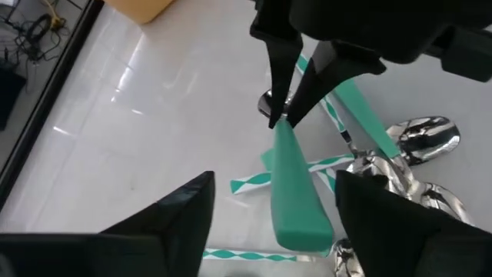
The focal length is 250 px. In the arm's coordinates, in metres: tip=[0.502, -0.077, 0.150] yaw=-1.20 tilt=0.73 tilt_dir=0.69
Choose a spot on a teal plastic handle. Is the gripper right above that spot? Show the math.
Teal plastic handle: at (303, 228)
Where the gripper would land: (299, 207)
Error right in the image: about 0.014 m
Error up in the image: about -0.018 m
Image right, in the arm's axes = (cos(yaw), sin(yaw)) = (cos(-1.20), sin(-1.20)) = (0.362, -0.932)
Image up, in the arm's axes = (-sin(yaw), cos(yaw)) = (0.932, 0.362)
Move = error right * image right + error up * image up = 0.014 * (0.362, -0.932) + (-0.018) * (0.932, 0.362) = (-0.012, -0.020) m
New position = tip + move = (0.502, -0.077) + (-0.012, -0.020) = (0.490, -0.097) m
Distance to move = sqrt((-0.012)^2 + (-0.020)^2) = 0.023 m
Lined up (within 0.02 m)? 0.023 >= 0.02, so no
